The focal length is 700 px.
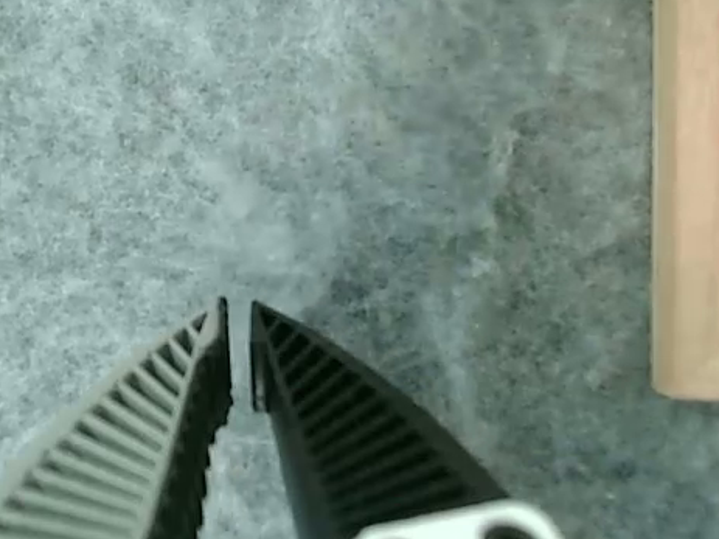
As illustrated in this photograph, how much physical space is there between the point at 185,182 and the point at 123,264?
0.86 inches

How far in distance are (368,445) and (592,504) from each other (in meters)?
0.073

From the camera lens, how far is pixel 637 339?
0.146m

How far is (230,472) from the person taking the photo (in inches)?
5.71

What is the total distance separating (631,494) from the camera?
0.481 feet

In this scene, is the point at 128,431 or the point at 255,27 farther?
the point at 255,27

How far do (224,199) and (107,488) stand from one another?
0.240 ft

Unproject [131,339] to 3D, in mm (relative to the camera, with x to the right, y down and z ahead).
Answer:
(-48, 15, 145)

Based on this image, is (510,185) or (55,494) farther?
(510,185)

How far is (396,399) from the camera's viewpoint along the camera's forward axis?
0.329 ft

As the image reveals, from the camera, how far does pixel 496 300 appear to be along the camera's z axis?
0.478 feet

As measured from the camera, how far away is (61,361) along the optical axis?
0.144m

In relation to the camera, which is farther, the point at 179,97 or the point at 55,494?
the point at 179,97

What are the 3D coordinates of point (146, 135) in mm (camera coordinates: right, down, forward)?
(-45, -28, 145)

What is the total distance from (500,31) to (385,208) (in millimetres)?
44

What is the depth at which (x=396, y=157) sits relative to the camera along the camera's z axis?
14.6 cm

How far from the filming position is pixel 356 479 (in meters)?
0.088

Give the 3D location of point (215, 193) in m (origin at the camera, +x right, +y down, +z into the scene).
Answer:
(-0.030, -0.016, 0.145)

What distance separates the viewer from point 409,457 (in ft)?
0.299
